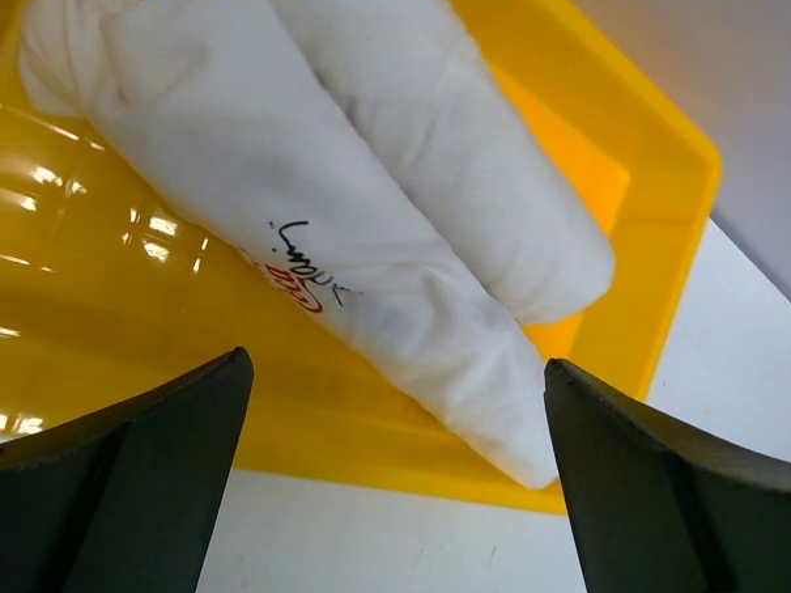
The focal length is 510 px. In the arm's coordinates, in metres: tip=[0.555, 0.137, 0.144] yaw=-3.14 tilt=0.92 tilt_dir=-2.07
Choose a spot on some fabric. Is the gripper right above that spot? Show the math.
Fabric: pixel (192, 79)
Where the gripper would land: (275, 316)
Error right in the image ≈ -0.044 m
Error up in the image ≈ 0.088 m
Image right, in the arm's axes = (cos(yaw), sin(yaw)) = (cos(-3.14), sin(-3.14)) = (-1.000, -0.002)
Image up, in the arm's axes = (-sin(yaw), cos(yaw)) = (0.002, -1.000)
Move = error right * image right + error up * image up = -0.044 * (-1.000, -0.002) + 0.088 * (0.002, -1.000) = (0.044, -0.088) m
New position = tip + move = (0.555, 0.137) + (0.044, -0.088) = (0.599, 0.049) m
Distance to move = sqrt(0.044^2 + (-0.088)^2) = 0.098 m
Lined up (within 0.02 m)? 0.098 >= 0.02, so no
